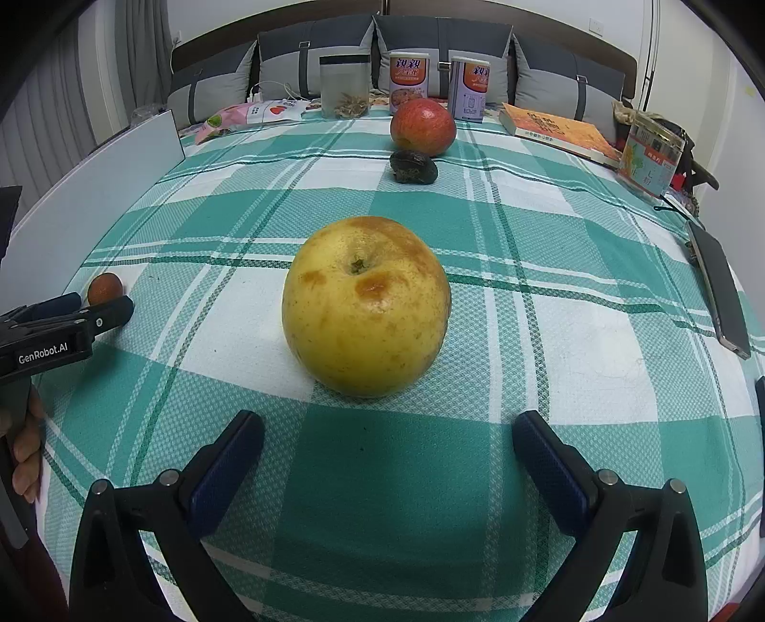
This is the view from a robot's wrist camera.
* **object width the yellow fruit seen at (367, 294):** 5.7 centimeters.
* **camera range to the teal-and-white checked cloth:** 9.0 centimeters.
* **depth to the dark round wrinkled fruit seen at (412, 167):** 20.7 centimeters.
